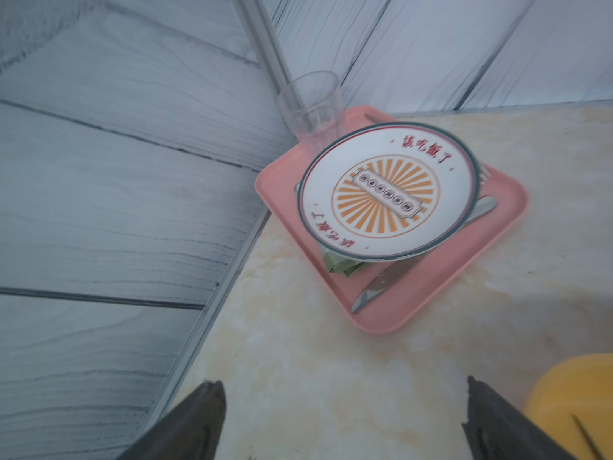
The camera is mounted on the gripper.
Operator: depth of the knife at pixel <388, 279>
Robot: 244 millimeters
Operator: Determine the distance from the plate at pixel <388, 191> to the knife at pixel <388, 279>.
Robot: 94 millimeters
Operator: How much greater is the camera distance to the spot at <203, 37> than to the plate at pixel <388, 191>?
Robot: 82 millimeters
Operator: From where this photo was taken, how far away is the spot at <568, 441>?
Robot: 143 millimeters
